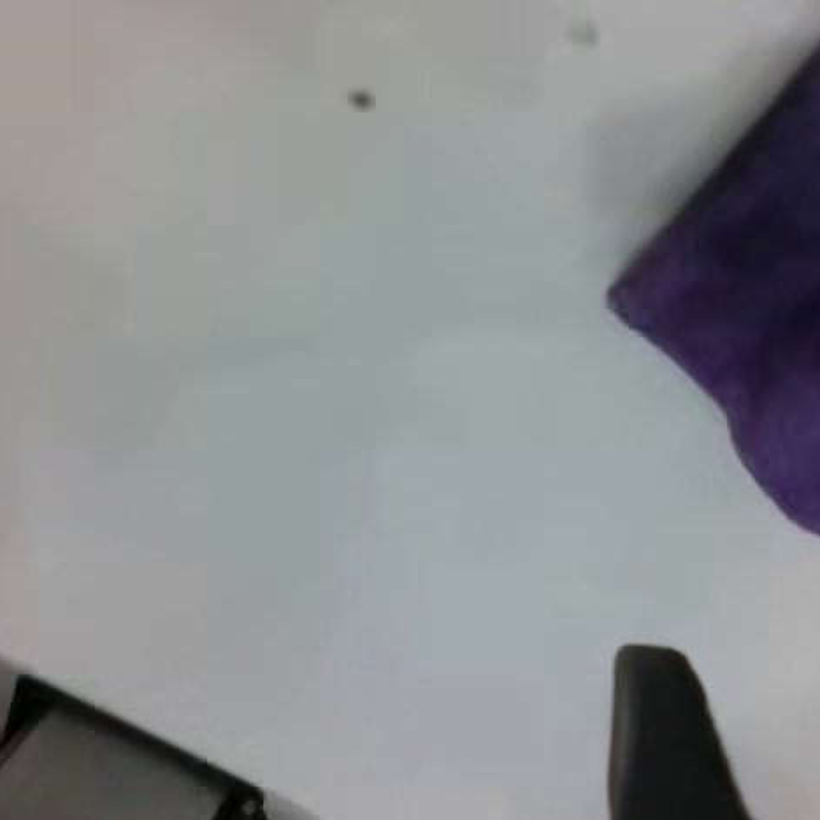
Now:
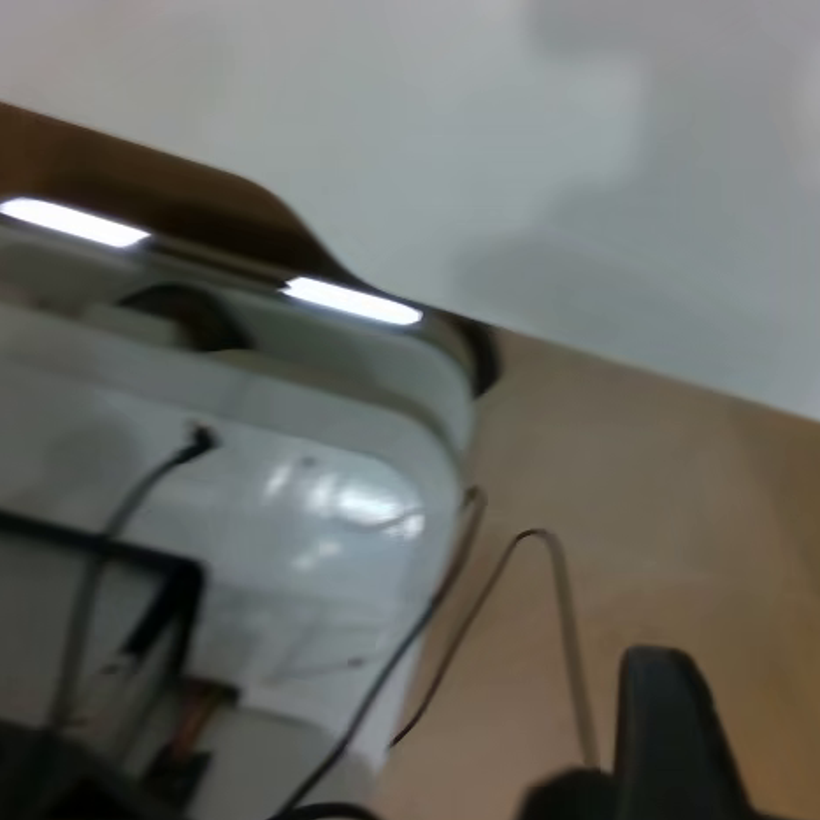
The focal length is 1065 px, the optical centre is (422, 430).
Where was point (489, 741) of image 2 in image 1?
out of view
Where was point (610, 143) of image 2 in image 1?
out of view
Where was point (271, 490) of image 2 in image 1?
out of view
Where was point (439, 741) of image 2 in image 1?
out of view
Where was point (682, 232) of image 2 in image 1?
out of view
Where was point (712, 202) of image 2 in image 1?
out of view
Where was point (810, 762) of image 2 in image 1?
out of view
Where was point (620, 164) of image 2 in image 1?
out of view
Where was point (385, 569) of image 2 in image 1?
out of view
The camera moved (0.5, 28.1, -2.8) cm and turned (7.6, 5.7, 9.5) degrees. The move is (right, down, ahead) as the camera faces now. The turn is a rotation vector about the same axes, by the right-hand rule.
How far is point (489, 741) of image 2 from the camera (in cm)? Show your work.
Same point in image 1: out of view, so can't triangulate
Depth ≈ 108.5 cm
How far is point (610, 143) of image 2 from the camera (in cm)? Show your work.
Same point in image 1: out of view, so can't triangulate
Depth ≈ 36.7 cm
